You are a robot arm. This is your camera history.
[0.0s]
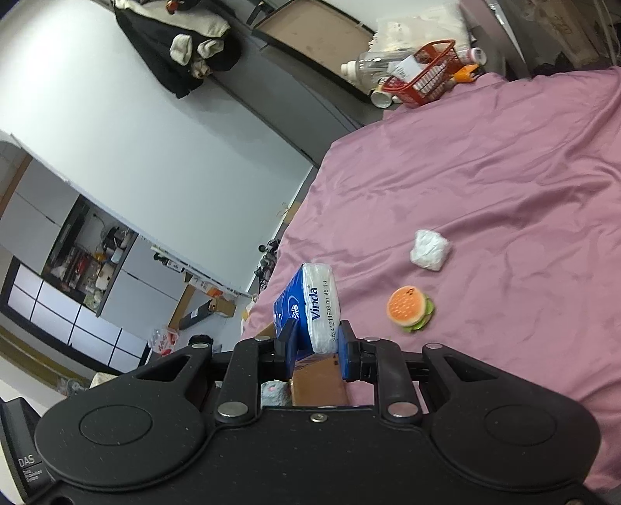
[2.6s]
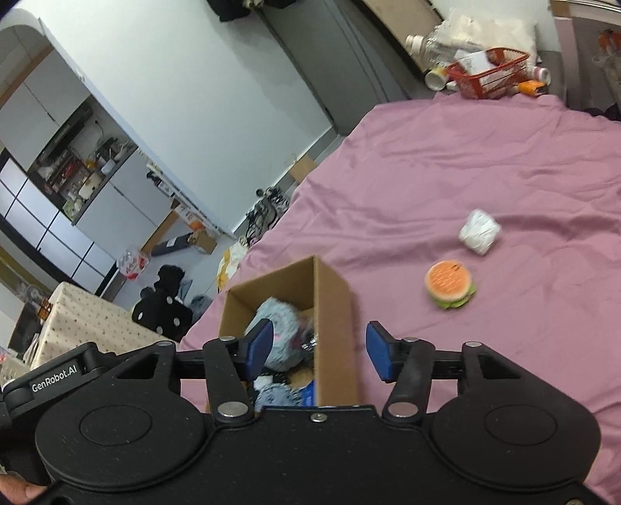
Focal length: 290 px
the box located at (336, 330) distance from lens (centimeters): 28.9
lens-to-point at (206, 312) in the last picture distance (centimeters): 52.8
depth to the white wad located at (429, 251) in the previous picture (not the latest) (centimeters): 31.1
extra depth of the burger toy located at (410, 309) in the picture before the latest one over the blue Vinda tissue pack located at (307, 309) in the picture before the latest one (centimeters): 17.1
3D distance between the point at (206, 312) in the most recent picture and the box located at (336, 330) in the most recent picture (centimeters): 33.7
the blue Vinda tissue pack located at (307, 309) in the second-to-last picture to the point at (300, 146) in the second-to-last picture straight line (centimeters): 167.1
